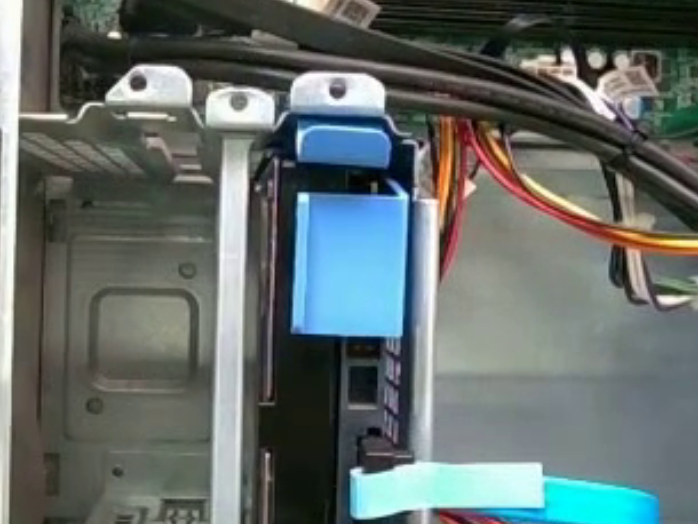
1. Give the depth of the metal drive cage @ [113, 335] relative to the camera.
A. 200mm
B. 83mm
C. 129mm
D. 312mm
D.
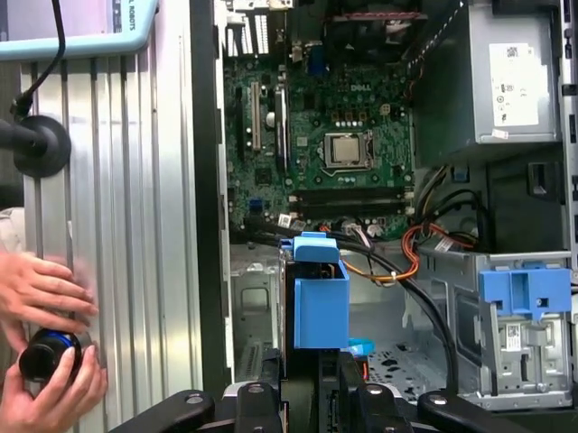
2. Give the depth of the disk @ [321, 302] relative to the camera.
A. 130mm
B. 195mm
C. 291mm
A.
